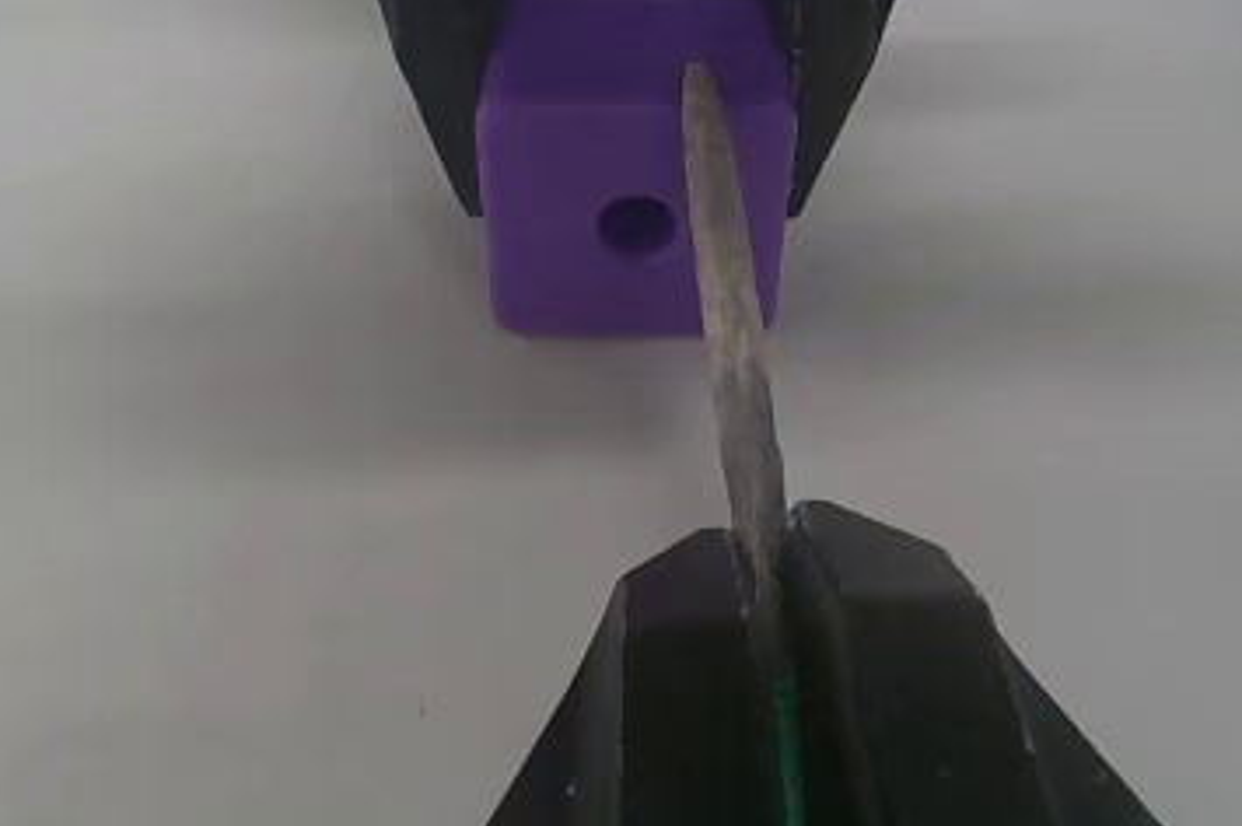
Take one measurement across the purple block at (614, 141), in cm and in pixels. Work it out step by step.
True span ~ 2.9 cm
Opposite edges: (477, 141), (792, 141)
Apparent span = 792 - 477 = 315 px
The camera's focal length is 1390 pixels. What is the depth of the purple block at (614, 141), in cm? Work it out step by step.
Depth = focal length * true span / apparent span = 1390 * 2.9 / 315 = 12.8 cm
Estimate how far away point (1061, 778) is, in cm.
6.8
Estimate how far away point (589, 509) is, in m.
0.129
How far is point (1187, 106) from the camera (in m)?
0.165
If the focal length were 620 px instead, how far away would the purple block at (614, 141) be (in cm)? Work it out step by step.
Depth = focal length * true span / apparent span = 620 * 2.9 / 315 = 5.7 cm
